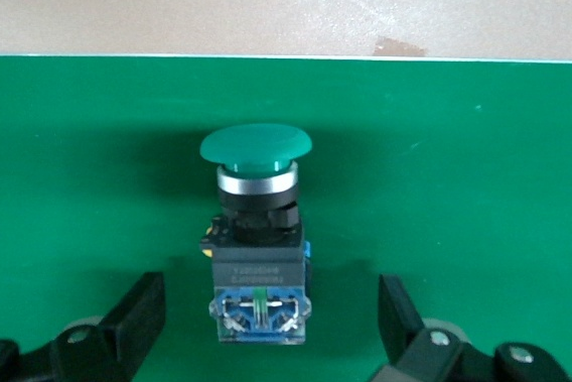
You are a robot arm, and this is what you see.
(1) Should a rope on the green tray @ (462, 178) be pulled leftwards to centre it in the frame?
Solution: yes
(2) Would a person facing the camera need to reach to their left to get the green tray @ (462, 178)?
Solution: yes
